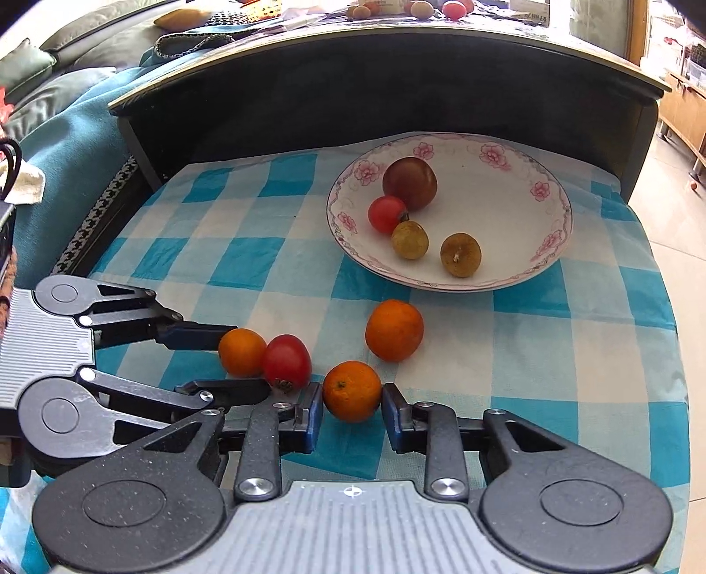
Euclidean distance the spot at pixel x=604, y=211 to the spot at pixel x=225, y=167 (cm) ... 41.5
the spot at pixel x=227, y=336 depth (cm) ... 19.4
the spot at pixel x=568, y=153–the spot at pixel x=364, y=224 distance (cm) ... 21.9
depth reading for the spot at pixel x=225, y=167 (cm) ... 35.3
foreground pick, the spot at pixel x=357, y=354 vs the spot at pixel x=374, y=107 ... spot at pixel x=357, y=354
